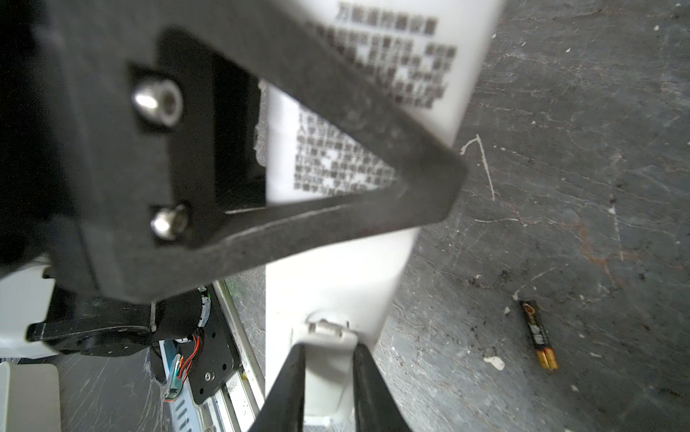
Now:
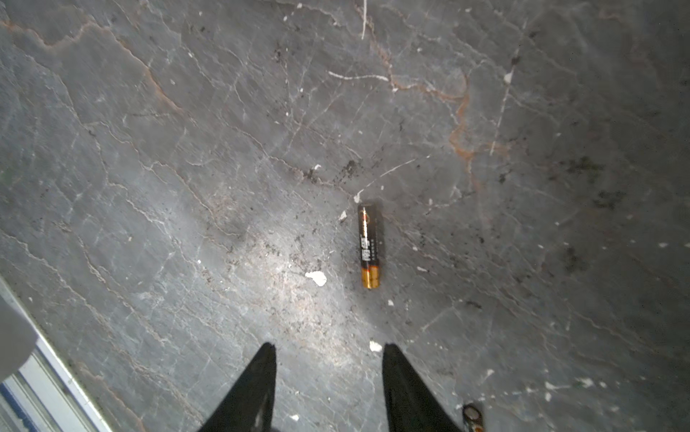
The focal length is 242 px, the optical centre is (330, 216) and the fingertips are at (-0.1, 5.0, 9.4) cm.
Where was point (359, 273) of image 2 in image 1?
[534, 357]
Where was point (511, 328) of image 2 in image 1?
out of view
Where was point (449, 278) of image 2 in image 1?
[629, 364]
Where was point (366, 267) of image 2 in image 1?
[541, 349]
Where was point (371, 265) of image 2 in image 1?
[545, 347]
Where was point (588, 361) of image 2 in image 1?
out of view
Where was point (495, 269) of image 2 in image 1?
[677, 356]
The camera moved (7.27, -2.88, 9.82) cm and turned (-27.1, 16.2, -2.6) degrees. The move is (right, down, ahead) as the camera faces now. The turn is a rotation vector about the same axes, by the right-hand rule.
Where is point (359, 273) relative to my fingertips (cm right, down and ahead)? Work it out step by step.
Match in image 1: (534, 357)
Lens distortion: small
With the camera's turn undone = (534, 357) rotated by (27.1, -16.2, 2.6) degrees = (418, 224)
Parallax in x = 418 - 359 = 59 px
Pixels from centre = 418 - 330 = 88 px
Depth = (focal length × move right - pixels from centre × move ahead) / parallax = (242 × 7.27 - 88 × 9.82) / 59 = (1759.34 - 864.16) / 59 = 895.18 / 59 = 15.2 cm
Right of the camera ≈ 1.8 cm
Down from the camera ≈ 3.3 cm
From the fingertips = (right, down, depth) - fingertips = (1.8, 3.3, 15.2) - (-0.1, 5.0, 9.4) = (1.9, -1.7, 5.8) cm
Between the fingers? no
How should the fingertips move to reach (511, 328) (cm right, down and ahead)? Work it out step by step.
Match in image 1: out of view, so can't triangulate
Estimated depth ≈ 13.4 cm
Right of the camera ≈ 10.1 cm
Down from the camera ≈ 5.8 cm
From the fingertips = (right, down, depth) - fingertips = (10.1, 5.8, 13.4) - (-0.1, 5.0, 9.4) = (10.2, 0.8, 4.0) cm
Between the fingers? no
